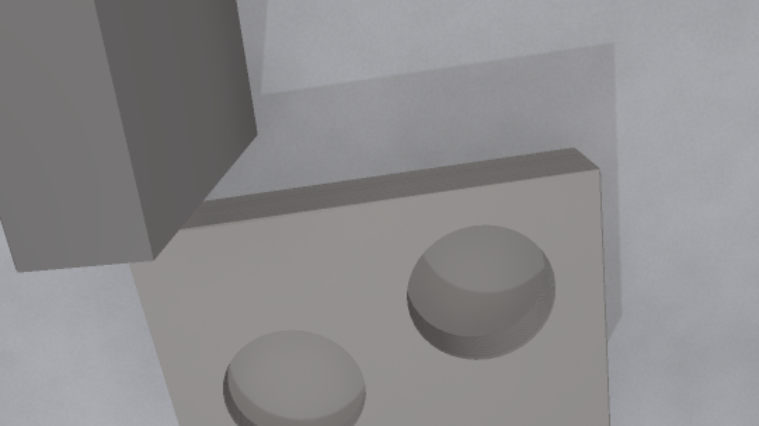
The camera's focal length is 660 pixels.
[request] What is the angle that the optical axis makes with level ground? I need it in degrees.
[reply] 71°
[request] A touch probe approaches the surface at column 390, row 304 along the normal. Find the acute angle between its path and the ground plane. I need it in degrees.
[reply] 90°
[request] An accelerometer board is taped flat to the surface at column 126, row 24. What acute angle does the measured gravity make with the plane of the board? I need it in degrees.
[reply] 0°
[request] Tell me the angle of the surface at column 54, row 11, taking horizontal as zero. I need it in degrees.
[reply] 0°
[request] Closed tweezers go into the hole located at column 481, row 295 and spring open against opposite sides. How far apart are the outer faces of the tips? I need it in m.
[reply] 0.04 metres
